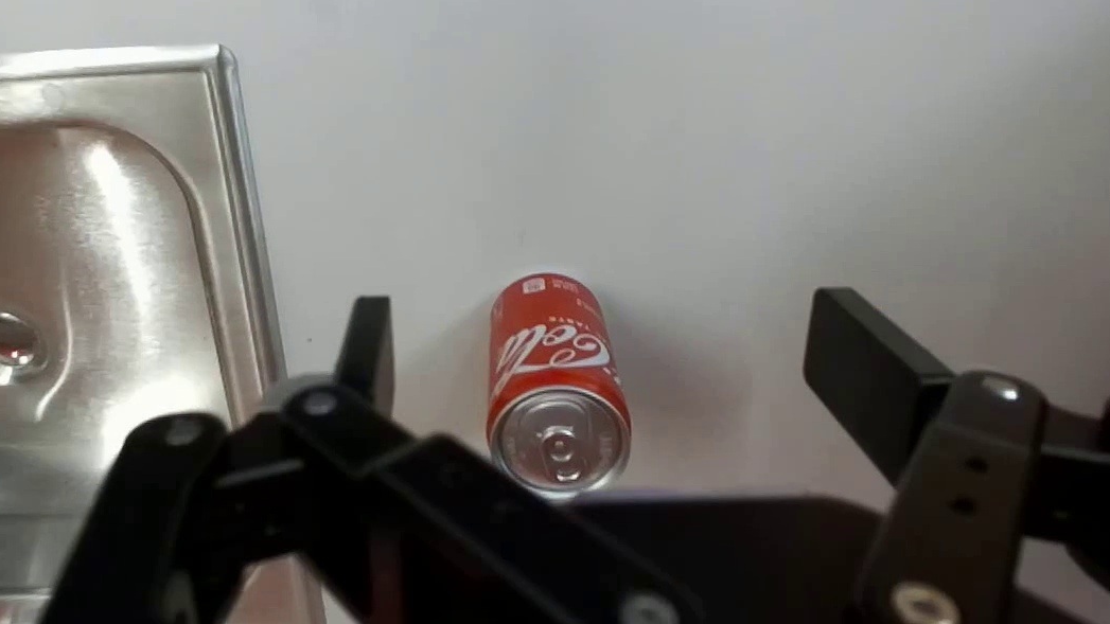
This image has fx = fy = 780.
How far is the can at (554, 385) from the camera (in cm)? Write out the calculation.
Actual size ≈ 5.2 cm
Endpoints: (490, 385), (619, 385)
Size in the image = 619 - 490 = 129 px
Depth = focal length * actual size / size in the image = 780 * 5.2 / 129 = 31.4 cm
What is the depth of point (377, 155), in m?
0.368
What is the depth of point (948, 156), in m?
0.355
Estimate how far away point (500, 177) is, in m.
0.370
